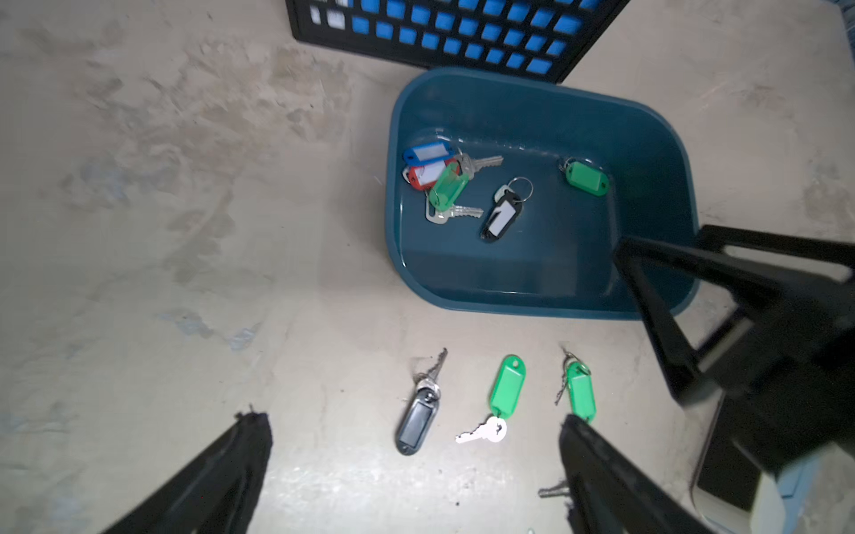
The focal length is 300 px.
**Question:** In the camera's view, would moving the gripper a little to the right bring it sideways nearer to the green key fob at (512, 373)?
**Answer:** yes

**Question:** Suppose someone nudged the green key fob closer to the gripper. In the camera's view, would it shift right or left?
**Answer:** left

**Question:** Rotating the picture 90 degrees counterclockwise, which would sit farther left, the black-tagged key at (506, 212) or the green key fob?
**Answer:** the black-tagged key

